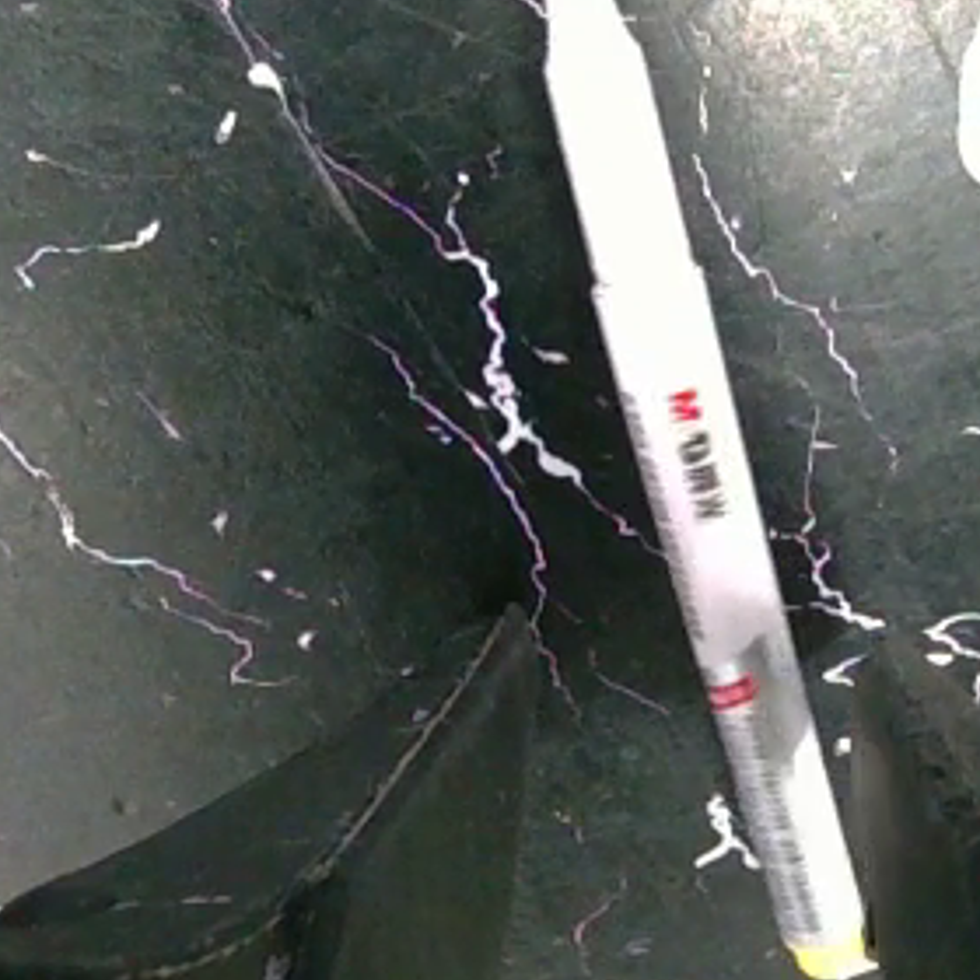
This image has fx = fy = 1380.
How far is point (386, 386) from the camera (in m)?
0.130
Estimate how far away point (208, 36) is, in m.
0.111
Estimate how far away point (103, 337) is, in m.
0.122
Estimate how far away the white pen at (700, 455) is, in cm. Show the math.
Real span ≈ 1.0 cm
Opposite edges: (640, 471), (742, 445)
Span in pixels = √((742 − 640)² + (471 − 445)²) = 105 px
Depth = focal length × real span ÷ span in pixels = 1380 × 1.0 ÷ 105 = 13.1 cm
